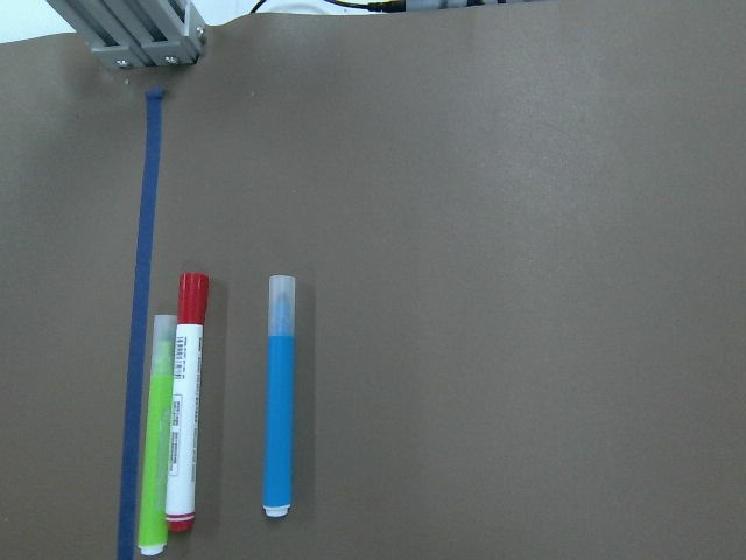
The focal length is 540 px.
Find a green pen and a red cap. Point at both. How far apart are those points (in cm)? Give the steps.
Green pen: pixel (154, 530), depth ≈ 29.9 cm
Red cap: pixel (192, 282), depth ≈ 32.3 cm
Gap across the image ≈ 13.8 cm
Depth gap = 32.3 - 29.9 = 2.4 cm
Distance = √(gap across the image² + depth gap²) = √(13.8² + 2.4²) = 14.0 cm
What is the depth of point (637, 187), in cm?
31.6
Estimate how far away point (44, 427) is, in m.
0.33
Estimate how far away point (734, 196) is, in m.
0.31
